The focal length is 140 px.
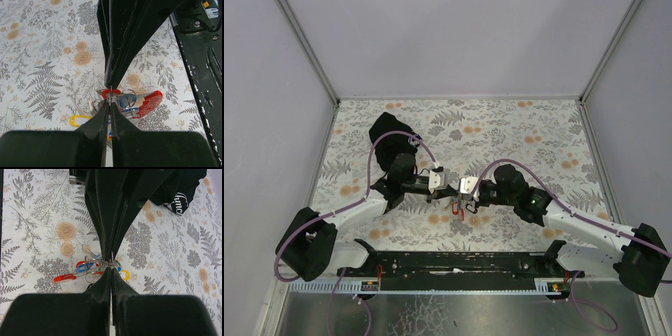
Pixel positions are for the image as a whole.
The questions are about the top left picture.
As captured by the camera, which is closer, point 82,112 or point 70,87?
point 82,112

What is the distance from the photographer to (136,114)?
19.1 cm

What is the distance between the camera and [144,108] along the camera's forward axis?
18.8 centimetres

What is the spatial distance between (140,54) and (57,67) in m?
0.21

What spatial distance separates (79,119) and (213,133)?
9.79 inches

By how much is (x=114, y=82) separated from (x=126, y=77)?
18.6 centimetres

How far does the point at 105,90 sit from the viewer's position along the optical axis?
15.4 centimetres

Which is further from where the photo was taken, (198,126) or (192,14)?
(192,14)

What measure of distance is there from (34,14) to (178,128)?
535 mm

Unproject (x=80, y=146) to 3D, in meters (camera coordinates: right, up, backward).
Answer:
(-0.008, -0.015, -0.034)

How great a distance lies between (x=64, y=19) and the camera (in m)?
0.44

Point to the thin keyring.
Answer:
(128,96)

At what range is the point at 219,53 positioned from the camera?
0.994 feet

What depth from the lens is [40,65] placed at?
0.37m

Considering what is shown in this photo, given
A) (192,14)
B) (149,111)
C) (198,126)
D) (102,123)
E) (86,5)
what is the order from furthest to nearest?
1. (86,5)
2. (192,14)
3. (198,126)
4. (149,111)
5. (102,123)

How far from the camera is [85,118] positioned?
0.942 ft

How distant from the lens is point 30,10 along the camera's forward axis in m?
0.49

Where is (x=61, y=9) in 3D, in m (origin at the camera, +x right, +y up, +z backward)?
(-0.162, 0.240, -0.464)
